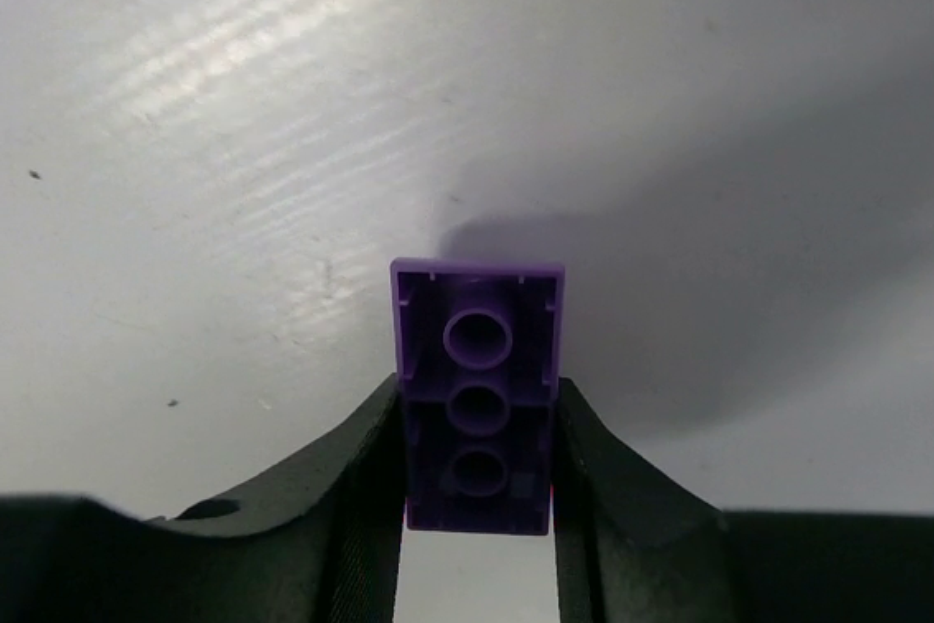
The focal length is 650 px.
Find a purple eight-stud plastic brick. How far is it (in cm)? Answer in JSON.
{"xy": [475, 327], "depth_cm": 12.7}
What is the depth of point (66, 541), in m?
0.038
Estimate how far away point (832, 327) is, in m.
0.138
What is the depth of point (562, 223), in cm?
13.3
